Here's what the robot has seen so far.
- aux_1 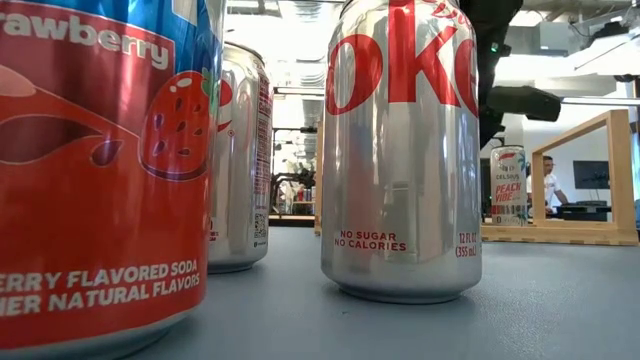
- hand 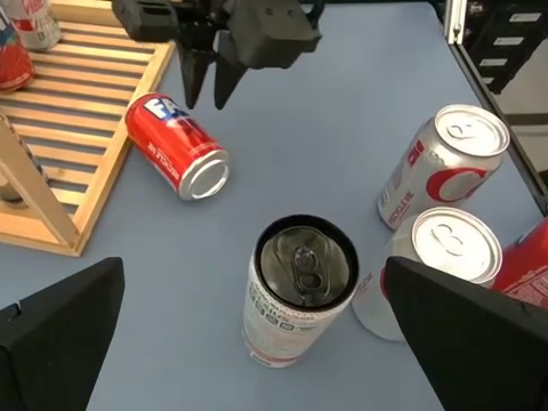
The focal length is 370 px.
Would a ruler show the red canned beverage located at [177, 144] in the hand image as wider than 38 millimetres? yes
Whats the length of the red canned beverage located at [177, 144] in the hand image 124 millimetres
